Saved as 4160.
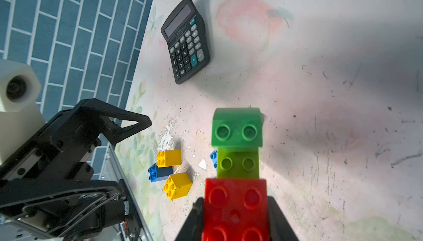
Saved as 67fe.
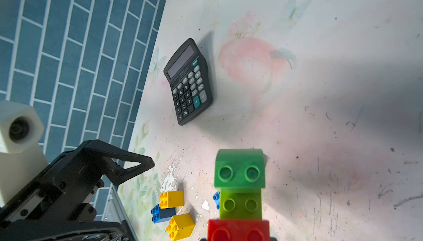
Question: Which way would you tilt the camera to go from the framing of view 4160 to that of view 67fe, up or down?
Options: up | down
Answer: up

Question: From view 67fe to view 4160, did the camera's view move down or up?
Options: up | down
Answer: down

